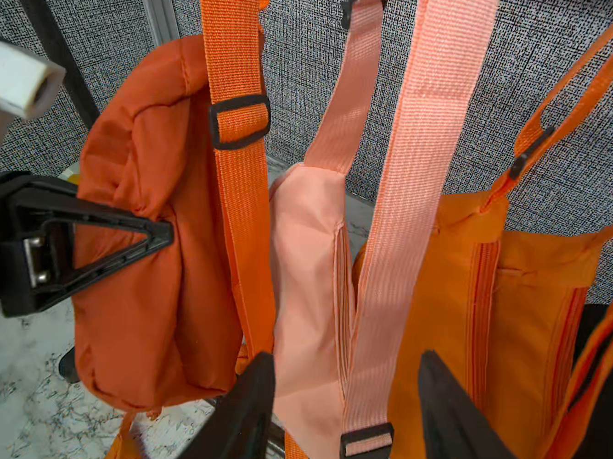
(1) tell me up or down in the wrist image to point at the pink strap located at (458, 0)
Return JSON.
Solution: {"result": "up"}
(2) Horizontal alignment with the orange bag located at (502, 287) requires moving which way, left or right? Return JSON.
Solution: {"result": "right"}
(3) The orange bag located at (502, 287) is how far from the camera in cm? Return JSON.
Solution: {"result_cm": 23.0}
(4) how far forward along the tool axis is the pink strap located at (458, 0) relative to the finger tips
Give it in cm. Return JSON.
Solution: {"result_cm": 6.7}
